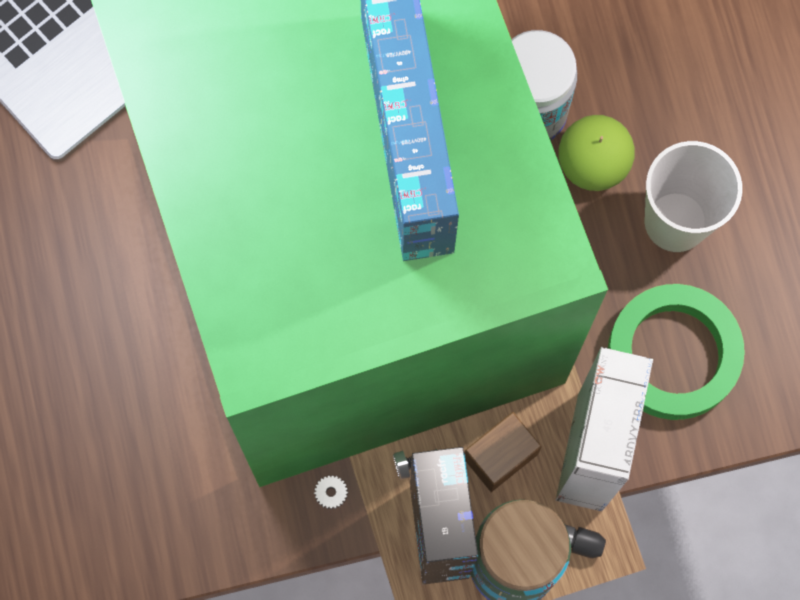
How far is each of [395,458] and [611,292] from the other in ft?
0.769

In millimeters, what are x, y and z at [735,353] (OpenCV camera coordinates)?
(277, 44, 1522)

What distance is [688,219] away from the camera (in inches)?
61.87

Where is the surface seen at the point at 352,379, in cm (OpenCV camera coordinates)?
(-3.2, 5.3, 123.5)

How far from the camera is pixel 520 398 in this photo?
153.3 centimetres

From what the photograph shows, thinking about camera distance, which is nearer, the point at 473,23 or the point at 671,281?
the point at 473,23

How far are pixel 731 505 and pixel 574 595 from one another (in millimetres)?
226

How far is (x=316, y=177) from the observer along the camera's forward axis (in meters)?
1.256

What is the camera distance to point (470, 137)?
1264mm

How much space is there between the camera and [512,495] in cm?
151.6

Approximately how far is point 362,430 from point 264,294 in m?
0.228

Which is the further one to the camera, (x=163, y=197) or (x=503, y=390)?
(x=503, y=390)

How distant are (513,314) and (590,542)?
12.70 inches

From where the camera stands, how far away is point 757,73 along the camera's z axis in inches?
63.34

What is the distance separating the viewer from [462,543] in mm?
1339

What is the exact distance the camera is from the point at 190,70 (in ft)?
4.182

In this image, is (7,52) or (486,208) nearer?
(486,208)
